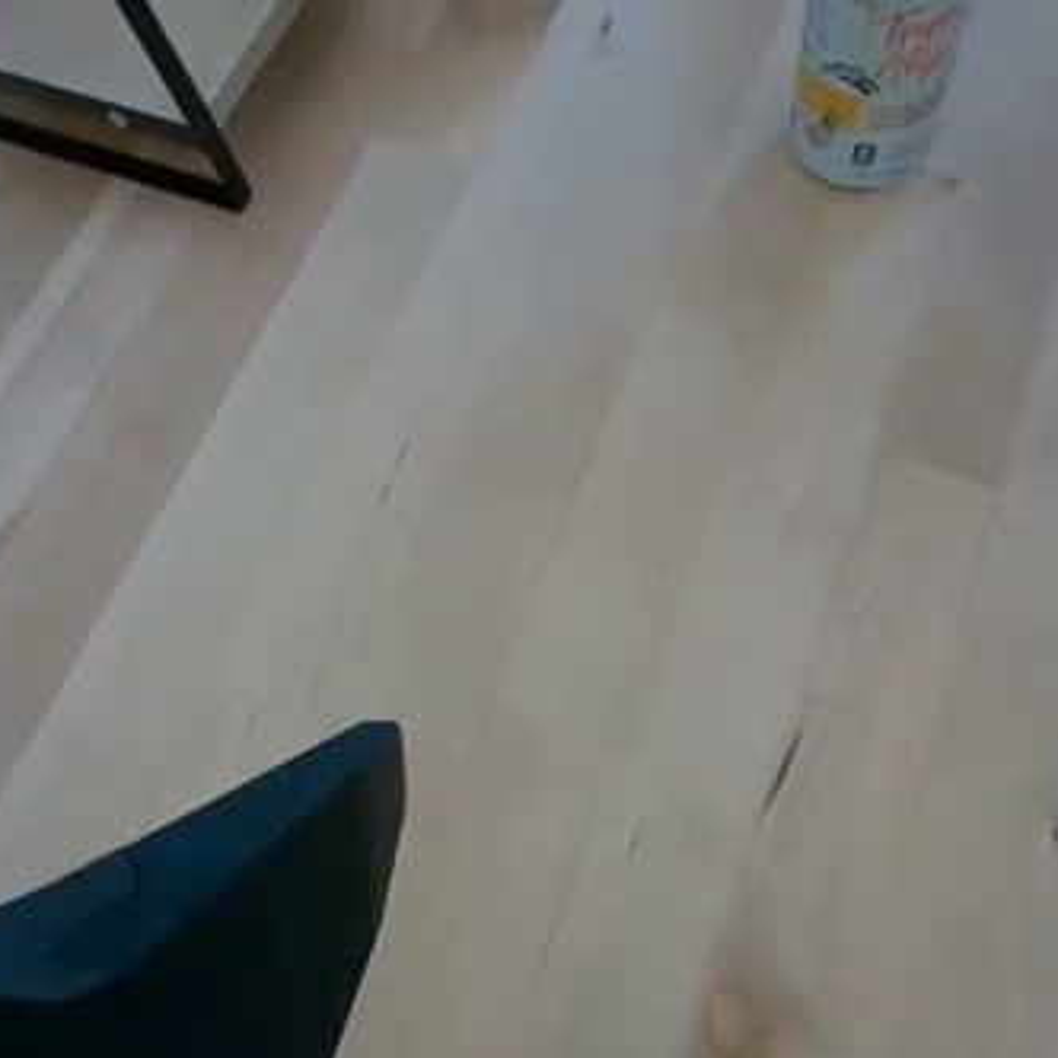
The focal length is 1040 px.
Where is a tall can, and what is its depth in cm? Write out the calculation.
Position in the image: (849, 125)
Edges: (797, 80), (942, 99)
Apparent size = √((942 - 797)² + (99 - 80)²) = 146 px
Physical size ≈ 5.4 cm
Depth = focal length × physical size / apparent size = 1040 × 5.4 / 146 = 38.5 cm
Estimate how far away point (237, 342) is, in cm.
39.2
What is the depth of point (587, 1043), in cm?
30.6
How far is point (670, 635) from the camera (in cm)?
34.9
